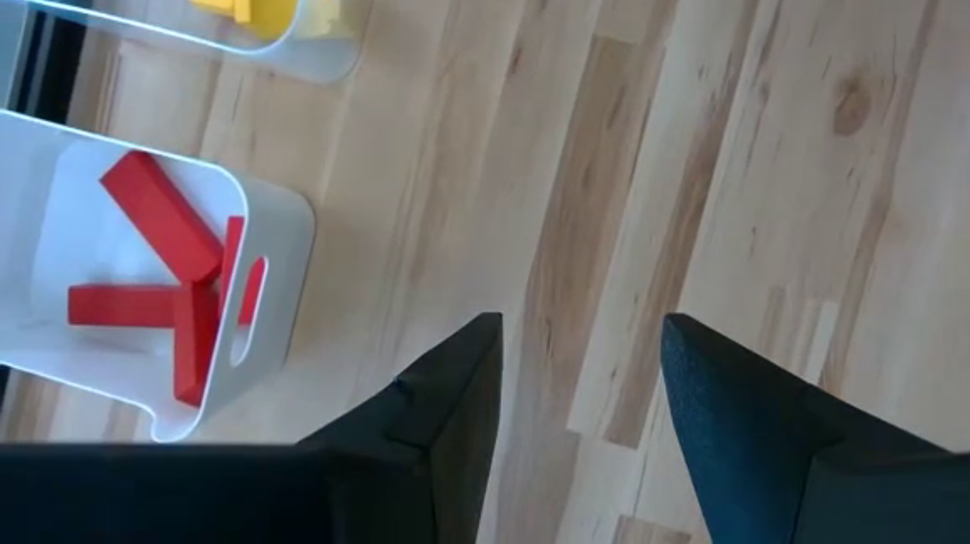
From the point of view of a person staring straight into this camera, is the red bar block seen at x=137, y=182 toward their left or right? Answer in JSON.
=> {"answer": "right"}
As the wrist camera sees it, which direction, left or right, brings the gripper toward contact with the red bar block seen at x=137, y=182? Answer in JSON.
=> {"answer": "left"}
